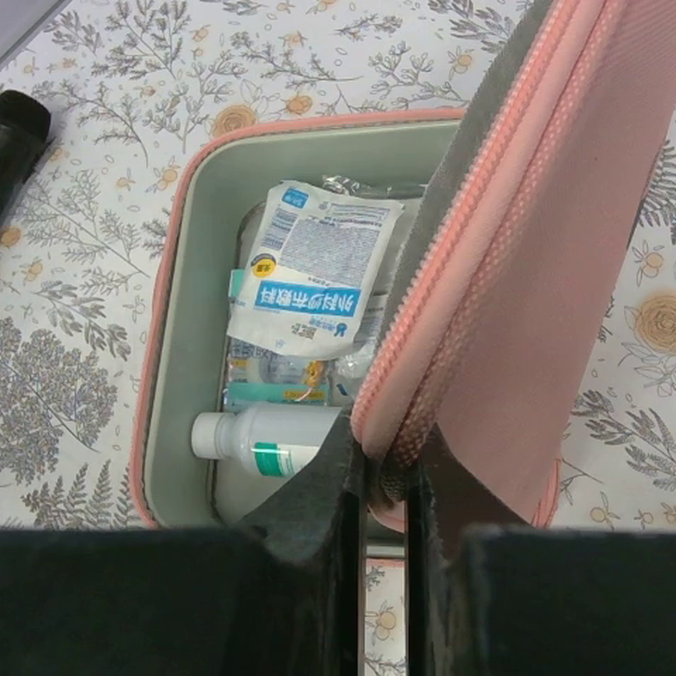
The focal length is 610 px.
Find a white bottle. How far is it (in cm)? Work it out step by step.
Location: (271, 435)
Endpoints: (263, 474), (267, 402)
Span in pixels = √((267 - 263)² + (474 - 402)²) = 72 px
True span ≈ 4.3 cm
Depth = focal length · true span / span in pixels = 610 · 4.3 / 72 = 36.4 cm
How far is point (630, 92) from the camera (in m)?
0.131
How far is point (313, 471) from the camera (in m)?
0.102
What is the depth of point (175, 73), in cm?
52.0
